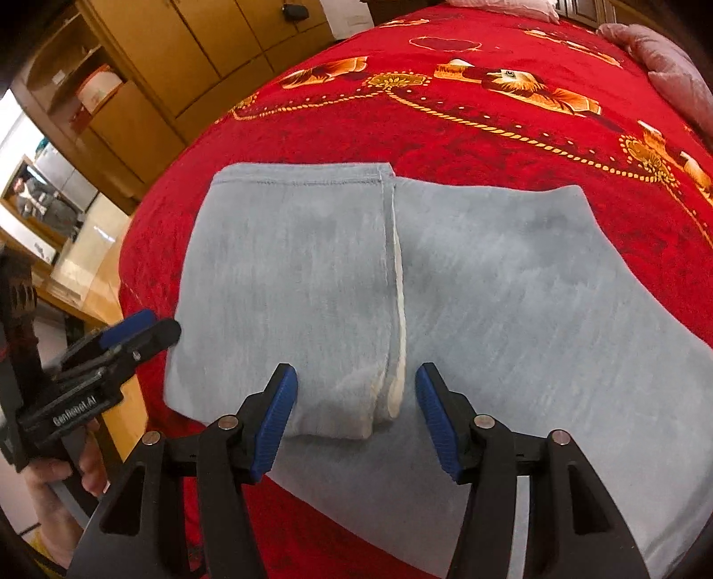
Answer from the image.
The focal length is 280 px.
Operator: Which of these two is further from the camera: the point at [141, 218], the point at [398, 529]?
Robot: The point at [141, 218]
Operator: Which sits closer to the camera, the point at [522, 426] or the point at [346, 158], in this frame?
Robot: The point at [522, 426]
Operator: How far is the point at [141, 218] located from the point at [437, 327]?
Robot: 400 millimetres
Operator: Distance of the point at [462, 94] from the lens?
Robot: 203 millimetres
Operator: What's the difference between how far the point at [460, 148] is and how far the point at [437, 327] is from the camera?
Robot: 46 millimetres
